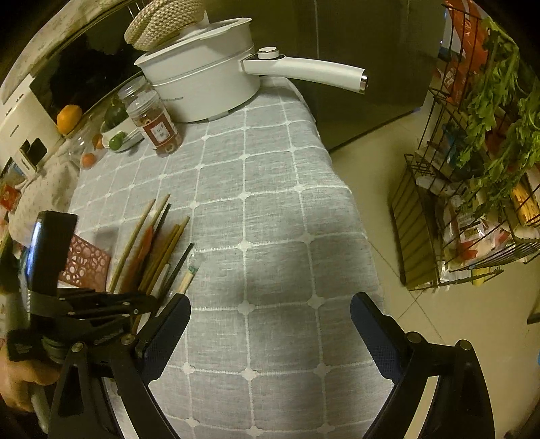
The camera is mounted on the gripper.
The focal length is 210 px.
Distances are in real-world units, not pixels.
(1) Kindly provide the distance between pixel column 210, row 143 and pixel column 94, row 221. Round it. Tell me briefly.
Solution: Around 27 cm.
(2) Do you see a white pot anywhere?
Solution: Yes
